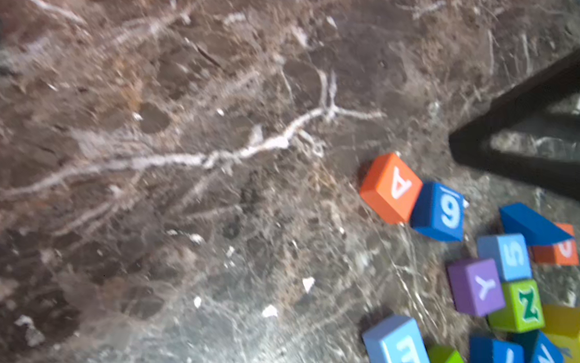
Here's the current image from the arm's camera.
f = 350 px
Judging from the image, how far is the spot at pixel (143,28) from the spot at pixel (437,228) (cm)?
20.9 cm.
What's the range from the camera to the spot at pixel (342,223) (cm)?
22.1 cm.
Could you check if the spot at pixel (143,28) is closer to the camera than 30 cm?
Yes.
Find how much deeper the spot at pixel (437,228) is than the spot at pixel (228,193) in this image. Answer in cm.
5.9 cm.
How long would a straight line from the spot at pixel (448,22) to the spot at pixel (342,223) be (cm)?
20.0 cm.
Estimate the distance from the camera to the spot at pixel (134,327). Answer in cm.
14.5 cm.
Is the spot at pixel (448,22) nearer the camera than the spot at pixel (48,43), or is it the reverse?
The spot at pixel (48,43).
